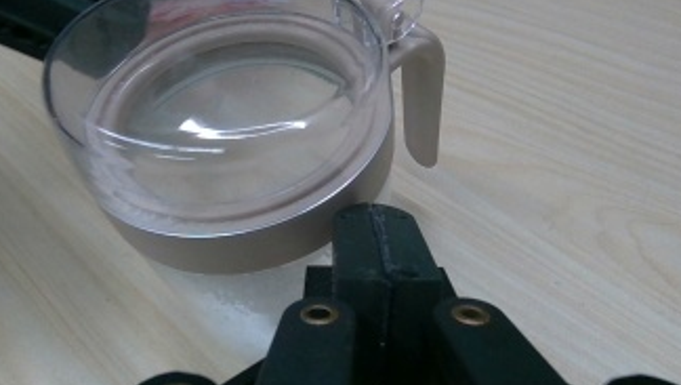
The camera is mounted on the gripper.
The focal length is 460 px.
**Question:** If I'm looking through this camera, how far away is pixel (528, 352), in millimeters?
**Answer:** 61 mm

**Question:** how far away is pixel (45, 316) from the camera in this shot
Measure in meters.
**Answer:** 0.183 m

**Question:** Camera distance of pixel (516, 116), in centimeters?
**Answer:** 23.5 cm

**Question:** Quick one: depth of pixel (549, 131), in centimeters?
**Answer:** 22.7 cm

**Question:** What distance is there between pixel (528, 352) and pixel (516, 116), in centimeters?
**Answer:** 19.4 cm

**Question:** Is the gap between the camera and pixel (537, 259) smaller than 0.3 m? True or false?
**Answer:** true

